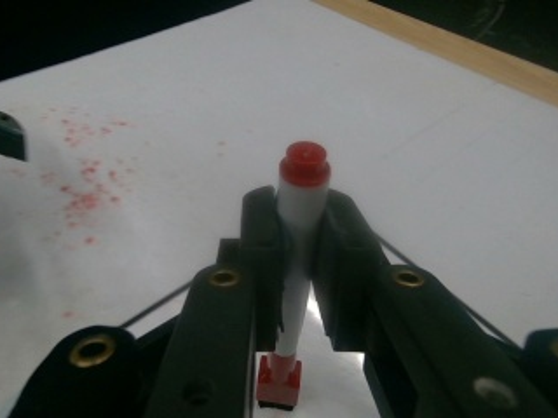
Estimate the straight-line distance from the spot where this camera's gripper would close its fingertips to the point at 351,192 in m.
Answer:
0.136

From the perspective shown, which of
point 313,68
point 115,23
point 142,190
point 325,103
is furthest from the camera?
point 115,23

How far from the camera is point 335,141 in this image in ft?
0.899

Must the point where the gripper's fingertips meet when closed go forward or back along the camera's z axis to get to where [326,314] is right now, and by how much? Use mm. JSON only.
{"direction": "back", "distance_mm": 29}

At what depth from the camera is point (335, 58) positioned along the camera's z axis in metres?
0.355

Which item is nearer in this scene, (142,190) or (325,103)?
(142,190)

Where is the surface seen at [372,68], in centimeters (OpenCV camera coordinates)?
(8.3, -12.6, 34.3)

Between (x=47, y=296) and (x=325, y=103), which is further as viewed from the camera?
(x=325, y=103)

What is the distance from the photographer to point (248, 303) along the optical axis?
0.215ft

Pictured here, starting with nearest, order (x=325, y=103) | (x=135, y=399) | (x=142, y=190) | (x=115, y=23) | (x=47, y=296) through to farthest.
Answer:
1. (x=135, y=399)
2. (x=47, y=296)
3. (x=142, y=190)
4. (x=325, y=103)
5. (x=115, y=23)

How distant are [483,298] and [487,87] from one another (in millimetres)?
211

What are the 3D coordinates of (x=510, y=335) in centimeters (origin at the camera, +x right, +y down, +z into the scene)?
(10.8, 5.9, 18.1)

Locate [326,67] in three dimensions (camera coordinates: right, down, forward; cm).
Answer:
(4.3, -12.9, 34.5)

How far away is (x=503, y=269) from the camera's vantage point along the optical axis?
206mm

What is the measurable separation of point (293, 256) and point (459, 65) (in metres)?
0.334

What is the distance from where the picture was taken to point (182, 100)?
305mm

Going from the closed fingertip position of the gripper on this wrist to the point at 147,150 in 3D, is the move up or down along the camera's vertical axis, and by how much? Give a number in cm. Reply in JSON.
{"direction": "up", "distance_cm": 4.8}

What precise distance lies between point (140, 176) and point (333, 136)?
0.139 m

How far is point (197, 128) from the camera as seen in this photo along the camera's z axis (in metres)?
0.281

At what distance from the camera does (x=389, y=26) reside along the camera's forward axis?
17.16 inches

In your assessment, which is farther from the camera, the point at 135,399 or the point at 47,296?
the point at 47,296

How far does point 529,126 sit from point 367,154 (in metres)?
0.131

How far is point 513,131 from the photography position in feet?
0.940

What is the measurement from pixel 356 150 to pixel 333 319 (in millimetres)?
202

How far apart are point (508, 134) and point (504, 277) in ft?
0.433

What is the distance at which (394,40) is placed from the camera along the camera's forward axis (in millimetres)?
381

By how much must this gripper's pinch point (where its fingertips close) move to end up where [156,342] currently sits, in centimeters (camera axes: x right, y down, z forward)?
(-2.6, 1.8, -4.5)
